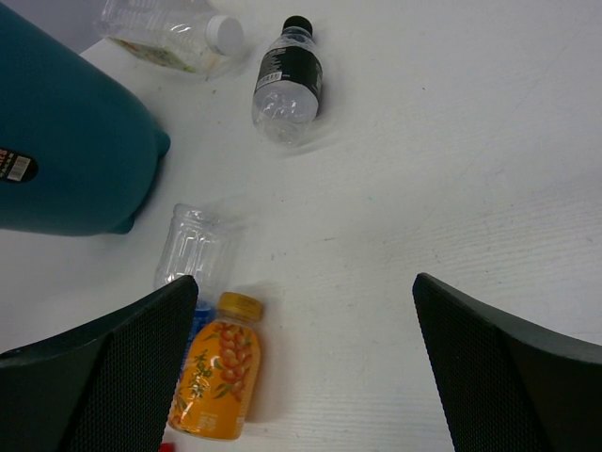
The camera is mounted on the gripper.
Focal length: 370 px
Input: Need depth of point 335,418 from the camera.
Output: Somewhere near 305mm.
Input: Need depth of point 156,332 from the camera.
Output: Somewhere near 110mm.
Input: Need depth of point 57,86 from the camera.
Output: Somewhere near 340mm.
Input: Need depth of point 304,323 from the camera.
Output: Somewhere near 336mm.
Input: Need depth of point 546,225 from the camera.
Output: Somewhere near 262mm.
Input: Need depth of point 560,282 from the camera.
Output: Somewhere near 251mm.
